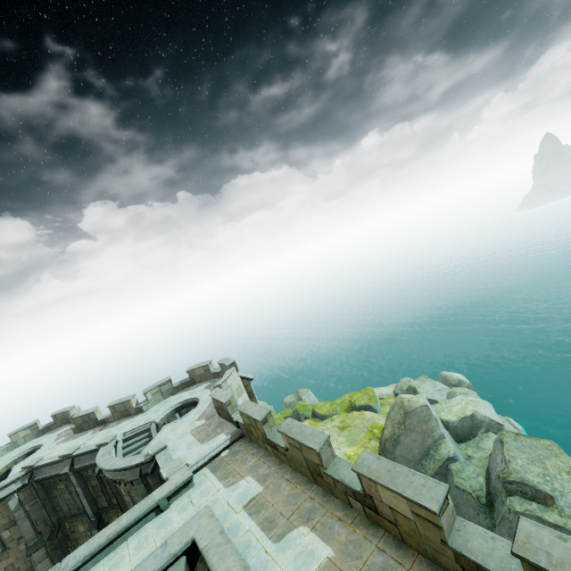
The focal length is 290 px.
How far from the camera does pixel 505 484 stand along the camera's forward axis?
1560 centimetres

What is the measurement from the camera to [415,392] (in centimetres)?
2639

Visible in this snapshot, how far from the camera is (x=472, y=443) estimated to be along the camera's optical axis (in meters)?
21.0

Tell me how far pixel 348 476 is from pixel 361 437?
735 inches

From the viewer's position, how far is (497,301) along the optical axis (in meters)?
77.2

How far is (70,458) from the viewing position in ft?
64.8

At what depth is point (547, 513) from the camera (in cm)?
1399

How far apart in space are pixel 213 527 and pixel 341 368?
61.7 meters

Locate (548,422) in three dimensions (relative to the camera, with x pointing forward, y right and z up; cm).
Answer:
(3547, 3264, -1701)

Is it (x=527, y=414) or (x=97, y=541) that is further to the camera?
(x=527, y=414)

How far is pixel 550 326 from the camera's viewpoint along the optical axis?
5834cm

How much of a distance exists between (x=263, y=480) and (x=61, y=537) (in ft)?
69.1

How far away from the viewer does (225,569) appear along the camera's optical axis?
7.62 m

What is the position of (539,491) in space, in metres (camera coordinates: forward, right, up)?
(14.68, 13.05, -10.57)

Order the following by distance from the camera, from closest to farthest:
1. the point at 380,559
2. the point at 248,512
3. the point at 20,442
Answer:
the point at 380,559 → the point at 248,512 → the point at 20,442

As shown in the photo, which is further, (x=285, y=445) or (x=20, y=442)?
(x=20, y=442)

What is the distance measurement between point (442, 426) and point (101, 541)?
21.5 meters

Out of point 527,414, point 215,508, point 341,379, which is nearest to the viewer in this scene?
point 215,508

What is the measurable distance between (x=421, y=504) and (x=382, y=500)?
145 cm

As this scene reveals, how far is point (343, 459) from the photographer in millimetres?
9078

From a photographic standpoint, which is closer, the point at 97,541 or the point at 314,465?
the point at 314,465

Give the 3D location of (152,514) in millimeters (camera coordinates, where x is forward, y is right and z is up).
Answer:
(11375, -5314, -9118)

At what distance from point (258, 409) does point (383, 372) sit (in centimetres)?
5547
